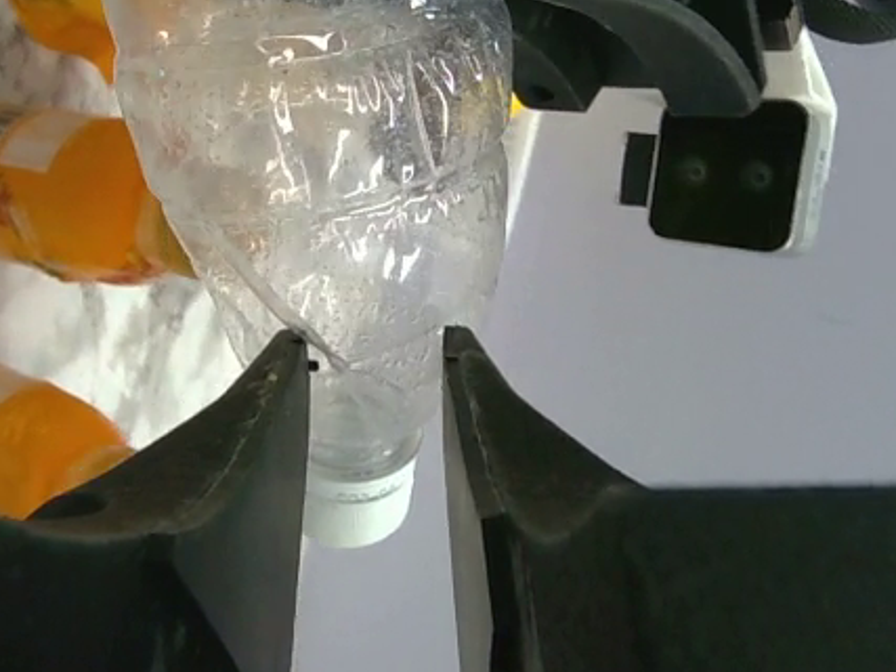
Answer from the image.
Reading the photo row by row from the top, which of the white cap at pixel (349, 513) or the orange bottle at pixel (47, 192) would you reach first?
(A) the orange bottle (B) the white cap
Answer:
(A)
Which would a lidar pulse from the camera bounce back from later: the orange bottle at pixel (47, 192) or the white cap at pixel (349, 513)?
(A) the white cap (B) the orange bottle
Answer:
(B)
Which of the white cap at pixel (349, 513) or the orange bottle at pixel (47, 192) survives longer if the picture is cropped upward from its bottom?
(A) the white cap (B) the orange bottle
Answer:
(B)
Cutting a strip off one side of this photo to lose the orange bottle at pixel (47, 192) but keep the white cap at pixel (349, 513), which side should I cut, left or right?
(A) left (B) right
Answer:
(A)
To tow the orange bottle at pixel (47, 192) toward the nearer side edge of the picture, do you pull it left?
(A) no (B) yes
Answer:
(B)
